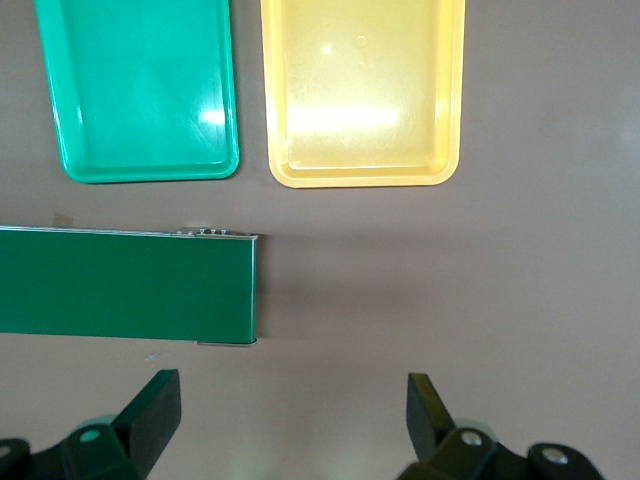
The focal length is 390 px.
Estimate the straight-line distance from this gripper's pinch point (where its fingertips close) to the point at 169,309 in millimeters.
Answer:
422

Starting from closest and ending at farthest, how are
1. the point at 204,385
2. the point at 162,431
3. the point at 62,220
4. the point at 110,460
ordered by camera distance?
the point at 110,460, the point at 162,431, the point at 62,220, the point at 204,385

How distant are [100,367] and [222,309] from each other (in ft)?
0.873

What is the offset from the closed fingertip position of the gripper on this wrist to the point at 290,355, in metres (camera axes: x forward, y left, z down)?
(0.458, 0.041, 0.123)

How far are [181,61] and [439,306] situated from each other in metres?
0.522

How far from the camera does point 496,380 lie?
629mm

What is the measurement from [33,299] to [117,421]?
0.537 m

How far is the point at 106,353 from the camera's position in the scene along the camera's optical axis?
622 millimetres

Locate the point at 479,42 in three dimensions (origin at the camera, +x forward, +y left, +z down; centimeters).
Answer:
(52.8, -21.6, -27.5)

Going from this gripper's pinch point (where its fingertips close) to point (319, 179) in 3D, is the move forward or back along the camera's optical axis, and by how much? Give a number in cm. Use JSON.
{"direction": "forward", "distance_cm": 38.2}

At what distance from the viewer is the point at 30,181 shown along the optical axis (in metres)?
0.568

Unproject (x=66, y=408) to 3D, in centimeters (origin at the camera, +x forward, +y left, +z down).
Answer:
(64.2, 42.9, 28.0)

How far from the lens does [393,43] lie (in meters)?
0.529

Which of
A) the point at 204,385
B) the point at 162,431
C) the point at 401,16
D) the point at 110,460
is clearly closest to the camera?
the point at 110,460

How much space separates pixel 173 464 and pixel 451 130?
2.316 feet

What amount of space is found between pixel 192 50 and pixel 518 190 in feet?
1.664

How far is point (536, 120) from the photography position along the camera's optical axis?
54.9cm

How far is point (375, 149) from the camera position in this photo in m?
0.558

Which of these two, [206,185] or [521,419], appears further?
[521,419]

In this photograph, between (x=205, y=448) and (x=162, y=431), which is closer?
(x=162, y=431)

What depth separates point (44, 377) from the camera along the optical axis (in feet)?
2.068

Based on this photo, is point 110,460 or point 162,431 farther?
point 162,431

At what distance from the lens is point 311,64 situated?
0.534 metres

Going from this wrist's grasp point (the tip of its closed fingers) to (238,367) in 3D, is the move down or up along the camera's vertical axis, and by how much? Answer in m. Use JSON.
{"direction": "down", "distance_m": 0.144}

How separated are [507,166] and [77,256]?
61.7 centimetres

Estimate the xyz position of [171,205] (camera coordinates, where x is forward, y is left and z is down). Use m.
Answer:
(0.574, 0.225, -0.054)

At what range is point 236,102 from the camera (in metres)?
0.545
